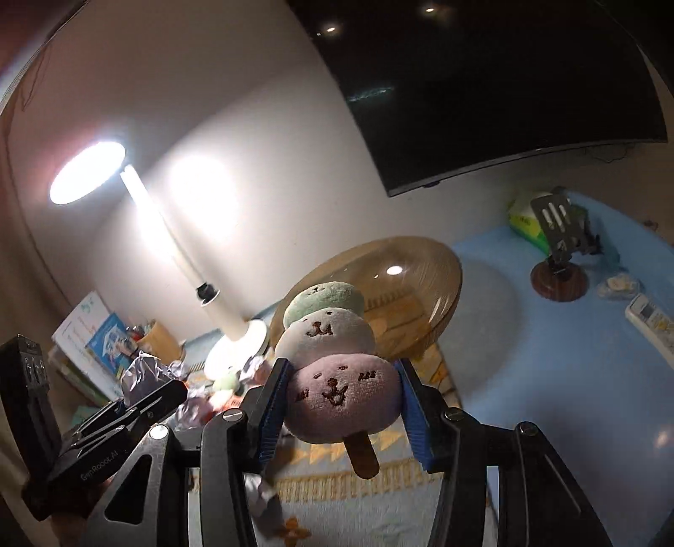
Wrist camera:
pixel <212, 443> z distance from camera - 0.058 meters
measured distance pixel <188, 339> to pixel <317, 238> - 0.443 meters
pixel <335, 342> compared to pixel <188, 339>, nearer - pixel <335, 342>
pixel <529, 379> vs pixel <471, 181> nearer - pixel <529, 379>
